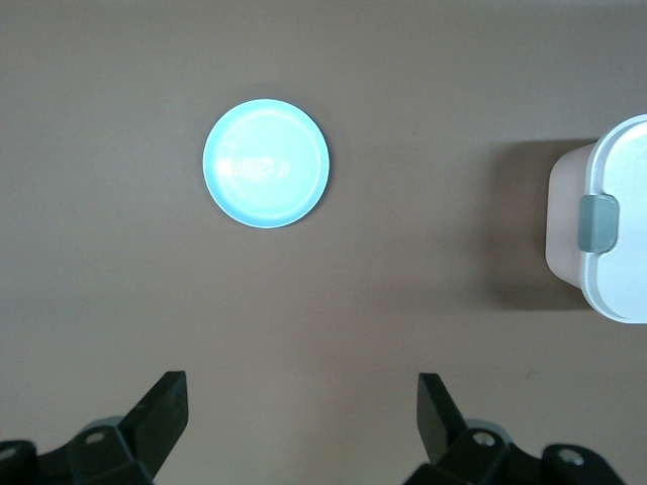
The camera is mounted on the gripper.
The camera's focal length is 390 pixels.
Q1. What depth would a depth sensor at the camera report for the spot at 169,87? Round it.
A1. 0.58 m

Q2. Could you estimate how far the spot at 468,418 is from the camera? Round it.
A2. 0.63 m

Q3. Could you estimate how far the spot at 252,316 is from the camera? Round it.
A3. 0.62 m

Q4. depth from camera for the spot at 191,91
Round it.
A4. 0.58 m

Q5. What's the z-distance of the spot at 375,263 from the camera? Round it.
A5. 0.61 m

